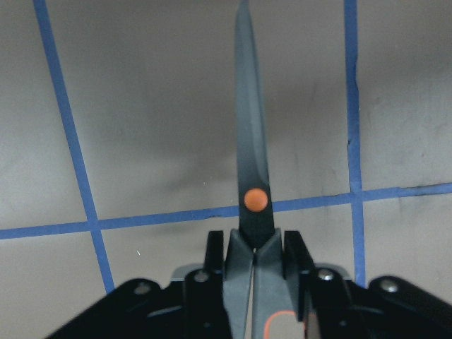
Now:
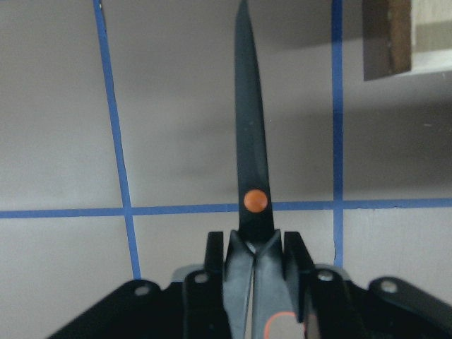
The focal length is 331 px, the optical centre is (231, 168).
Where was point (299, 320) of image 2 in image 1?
on the gripper
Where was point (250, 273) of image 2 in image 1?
moved
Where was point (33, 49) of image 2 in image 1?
out of view
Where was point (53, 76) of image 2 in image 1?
out of view
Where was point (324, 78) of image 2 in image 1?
out of view
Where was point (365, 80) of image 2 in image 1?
out of view
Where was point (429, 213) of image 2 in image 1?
out of view
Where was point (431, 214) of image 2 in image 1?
out of view
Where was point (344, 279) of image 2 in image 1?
on the gripper
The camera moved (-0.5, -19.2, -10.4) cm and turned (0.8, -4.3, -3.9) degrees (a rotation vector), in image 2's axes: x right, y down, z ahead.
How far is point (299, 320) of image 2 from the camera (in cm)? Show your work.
Same point in image 1: it moves with the camera, so can't triangulate
Estimated depth ~ 12.3 cm
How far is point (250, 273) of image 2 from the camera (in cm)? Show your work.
Same point in image 1: it moved, so can't triangulate
Estimated depth ~ 14.5 cm
